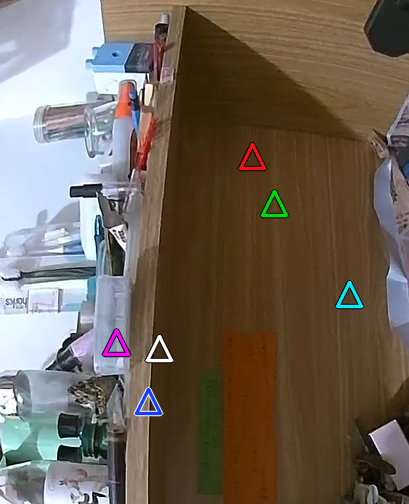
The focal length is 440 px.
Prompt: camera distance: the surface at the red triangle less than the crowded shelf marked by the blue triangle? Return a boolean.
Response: False

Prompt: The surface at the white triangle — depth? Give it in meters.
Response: 0.341 meters.

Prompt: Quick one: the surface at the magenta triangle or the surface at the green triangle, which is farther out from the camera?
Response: The surface at the green triangle.

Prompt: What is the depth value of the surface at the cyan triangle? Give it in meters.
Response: 0.531 meters.

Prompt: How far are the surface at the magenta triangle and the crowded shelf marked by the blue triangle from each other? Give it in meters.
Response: 0.043 meters.

